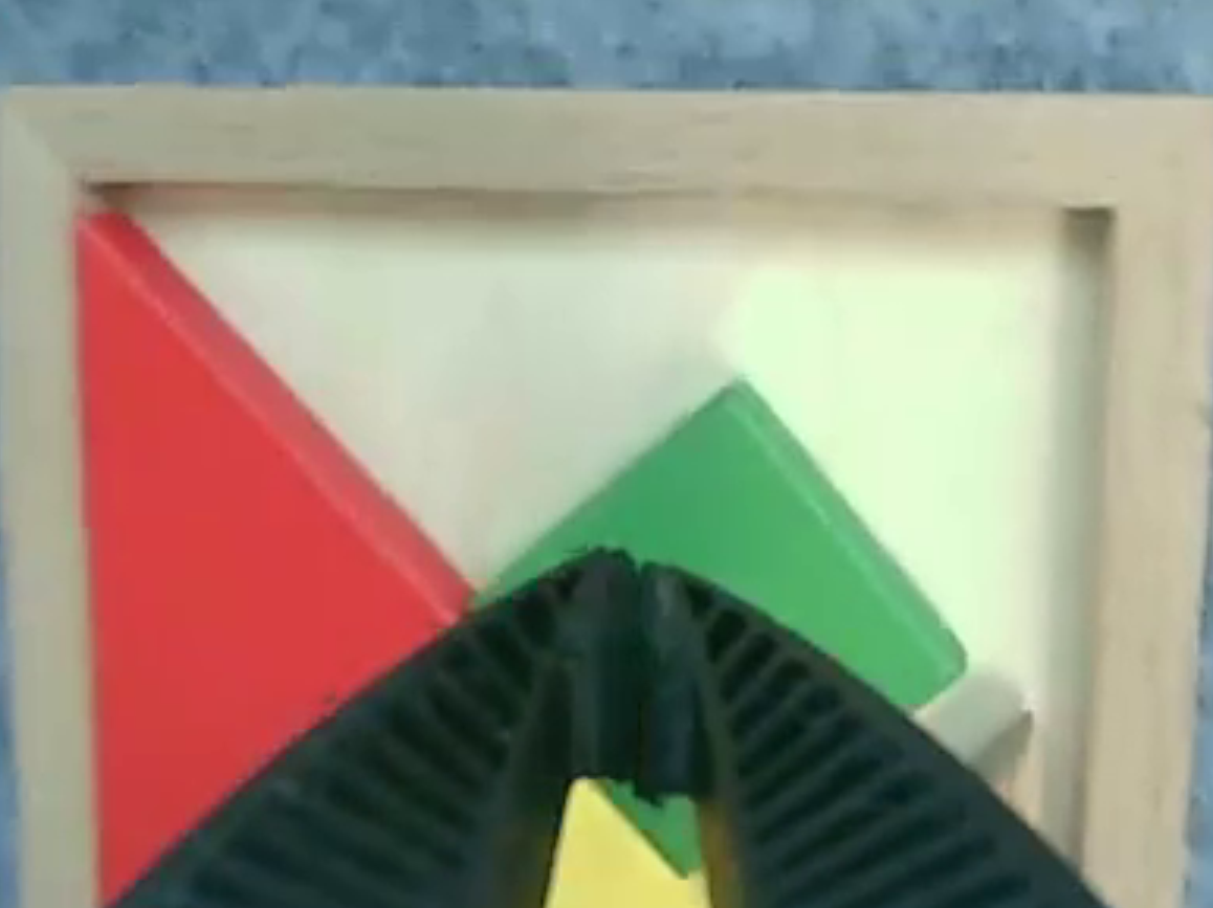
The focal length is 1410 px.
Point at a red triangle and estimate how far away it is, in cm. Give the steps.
Position in the image: (259, 579)
Edges: (93, 558), (433, 545)
Span in the image = sqrt((433 - 93)**2 + (558 - 545)**2) = 340 px
True span ~ 3.4 cm
Distance from the camera = focal length * true span / span in the image = 1410 * 3.4 / 340 = 14.1 cm
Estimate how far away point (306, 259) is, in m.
0.146
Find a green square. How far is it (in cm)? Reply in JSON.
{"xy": [727, 501], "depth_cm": 13.4}
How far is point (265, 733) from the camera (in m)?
0.144
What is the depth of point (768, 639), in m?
0.112
